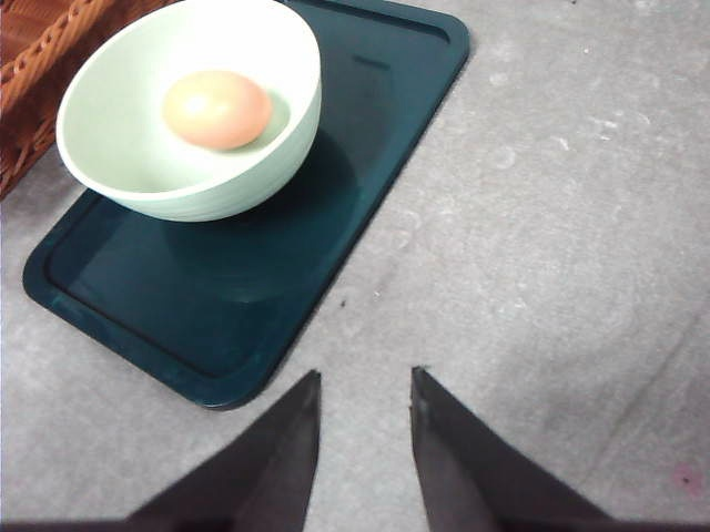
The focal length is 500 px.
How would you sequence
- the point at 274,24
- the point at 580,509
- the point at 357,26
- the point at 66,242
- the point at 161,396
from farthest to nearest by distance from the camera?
the point at 357,26
the point at 66,242
the point at 274,24
the point at 161,396
the point at 580,509

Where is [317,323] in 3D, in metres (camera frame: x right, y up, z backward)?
(-0.023, -0.029, -0.244)

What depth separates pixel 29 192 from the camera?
31.3 cm

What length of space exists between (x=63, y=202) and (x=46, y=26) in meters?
0.182

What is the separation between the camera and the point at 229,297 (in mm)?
254

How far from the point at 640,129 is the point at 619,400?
14.4 centimetres

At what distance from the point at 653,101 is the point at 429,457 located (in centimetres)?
25.5

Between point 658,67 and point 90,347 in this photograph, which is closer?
point 90,347

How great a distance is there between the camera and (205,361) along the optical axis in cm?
24.1

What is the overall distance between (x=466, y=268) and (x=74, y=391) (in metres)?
0.202

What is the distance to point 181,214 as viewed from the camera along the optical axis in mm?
232

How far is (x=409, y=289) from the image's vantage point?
244 millimetres

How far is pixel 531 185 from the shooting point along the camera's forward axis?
25.9 cm

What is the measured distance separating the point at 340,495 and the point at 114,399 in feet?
0.393

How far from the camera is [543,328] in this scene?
0.226 metres

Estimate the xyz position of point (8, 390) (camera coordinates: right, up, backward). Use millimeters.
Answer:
(-181, -64, -255)

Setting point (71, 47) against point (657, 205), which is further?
point (71, 47)

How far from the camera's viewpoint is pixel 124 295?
26.5 centimetres

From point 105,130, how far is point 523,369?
0.779 ft

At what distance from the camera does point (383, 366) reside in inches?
9.06

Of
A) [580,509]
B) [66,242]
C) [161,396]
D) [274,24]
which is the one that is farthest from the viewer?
[66,242]

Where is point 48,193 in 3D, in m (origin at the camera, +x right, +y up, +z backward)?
(-0.194, 0.044, -0.310)

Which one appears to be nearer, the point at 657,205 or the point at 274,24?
the point at 657,205
